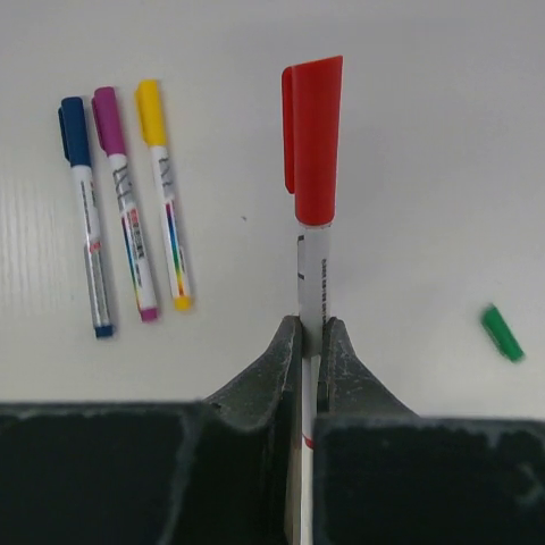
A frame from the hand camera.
Which way the pen near x=105, y=107 moves to reach the red cap near x=311, y=84, left or right in the image: right.
Judged by distance to the camera, the red cap near x=311, y=84 versus the pen near x=105, y=107 is closer.
The photo shows the red cap near x=311, y=84, relative to the yellow cap near x=148, y=91, on the right.
